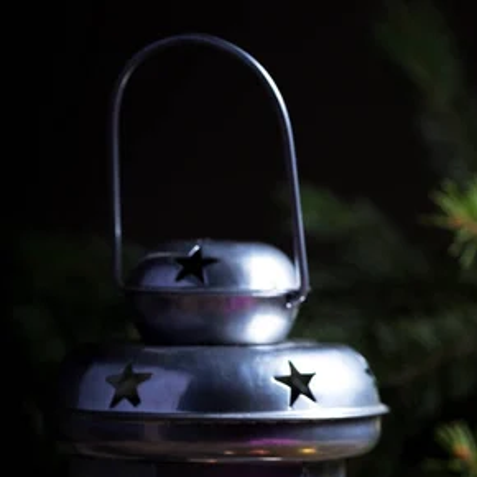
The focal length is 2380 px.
[INFO] 3D distance between the lantern top near (219, 402) and the spot at (247, 283): 4.6 centimetres
[INFO] the lantern top near (219, 402) z-depth: 81.8 centimetres
[INFO] distance from camera to the spot at (247, 283): 83.4 centimetres
[INFO] the spot at (456, 102) range from camera: 113.5 centimetres
[INFO] the spot at (48, 467) range from camera: 113.9 centimetres
[INFO] line length the spot at (456, 102) to the spot at (423, 25): 4.4 centimetres
